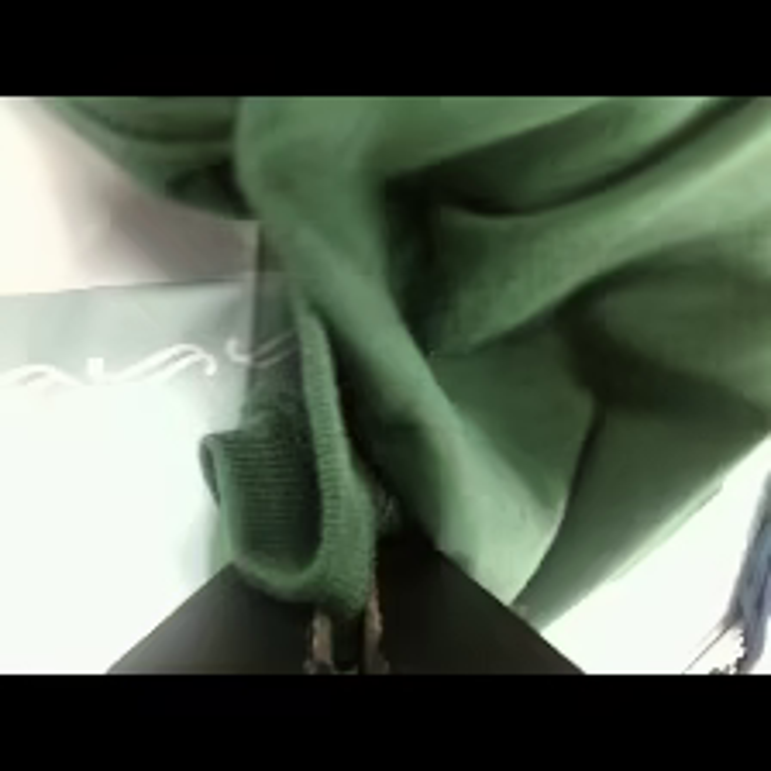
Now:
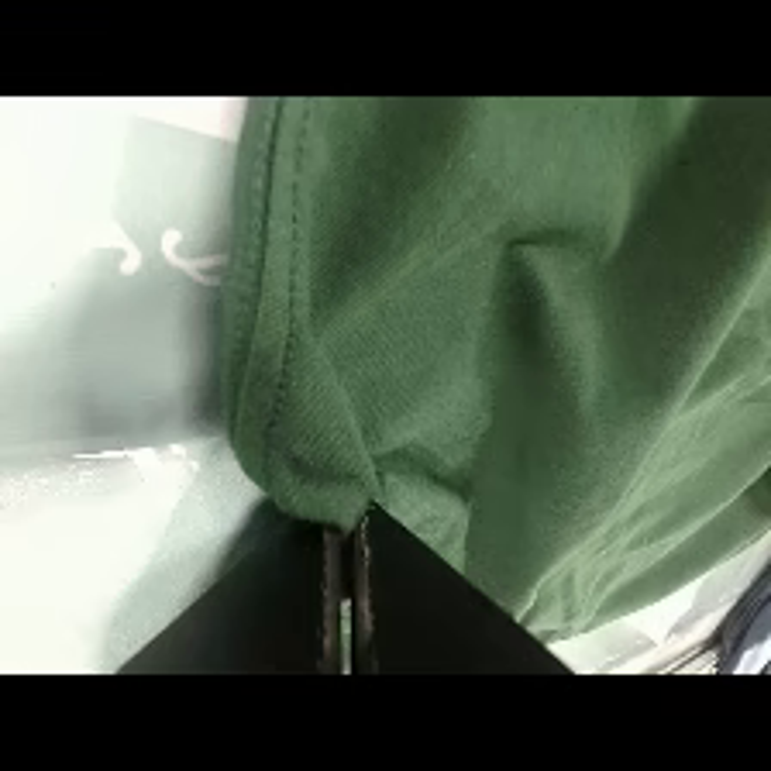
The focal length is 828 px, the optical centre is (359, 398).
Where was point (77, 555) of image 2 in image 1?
out of view
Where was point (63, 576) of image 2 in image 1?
out of view
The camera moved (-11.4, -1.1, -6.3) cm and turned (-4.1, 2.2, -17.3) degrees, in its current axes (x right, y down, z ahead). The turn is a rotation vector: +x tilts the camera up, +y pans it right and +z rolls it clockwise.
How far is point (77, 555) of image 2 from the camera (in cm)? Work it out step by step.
In image 1: out of view, so can't triangulate
Estimated depth ≈ 16.0 cm
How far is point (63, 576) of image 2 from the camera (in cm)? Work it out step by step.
In image 1: out of view, so can't triangulate
Estimated depth ≈ 16.1 cm
